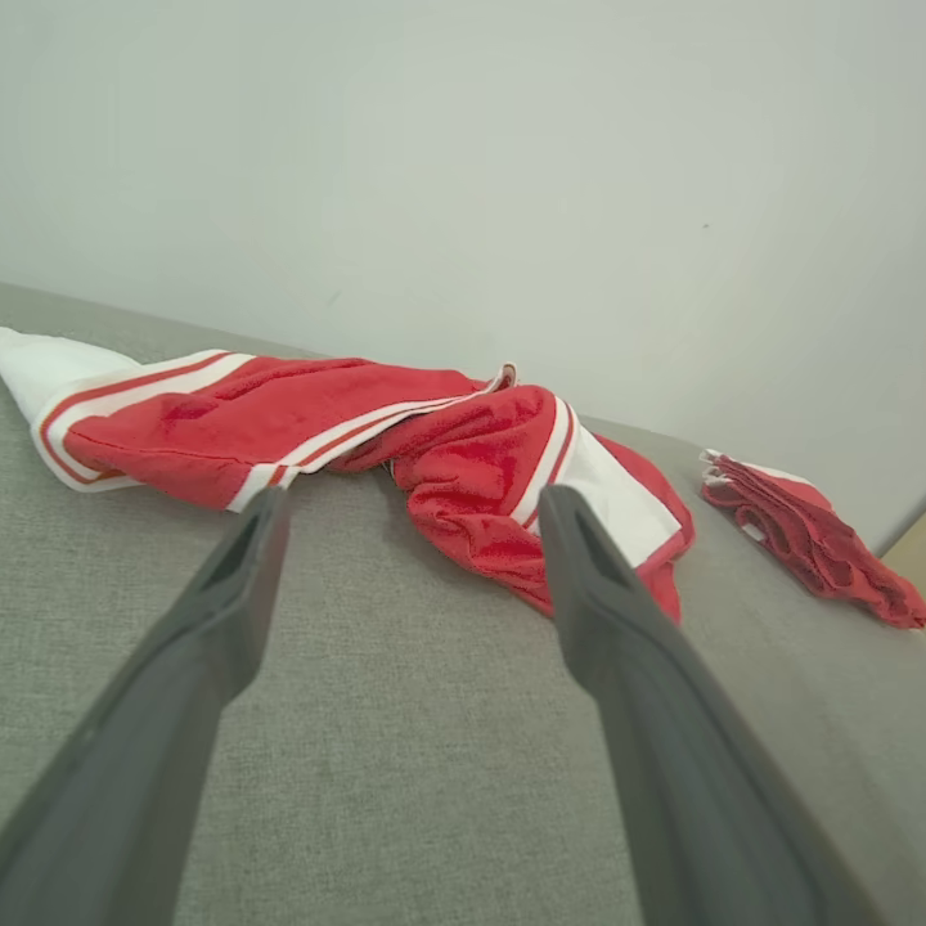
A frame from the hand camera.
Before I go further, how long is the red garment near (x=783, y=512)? 0.202 meters.
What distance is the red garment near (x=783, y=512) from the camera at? 0.463 meters.
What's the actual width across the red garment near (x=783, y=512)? 0.050 meters.
